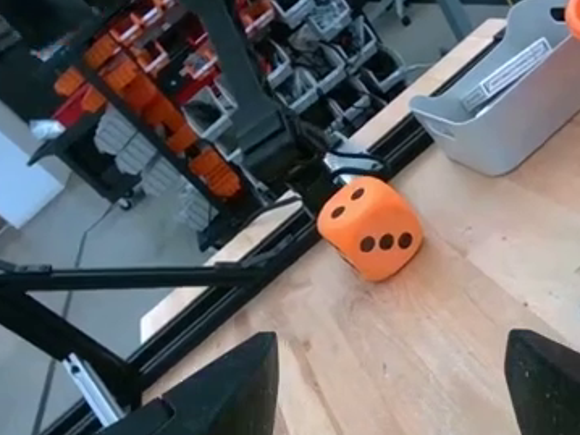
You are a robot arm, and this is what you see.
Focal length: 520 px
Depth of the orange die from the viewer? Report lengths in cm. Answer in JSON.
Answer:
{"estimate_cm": 51.2}
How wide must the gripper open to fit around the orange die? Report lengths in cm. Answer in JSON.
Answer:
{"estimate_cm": 10.4}
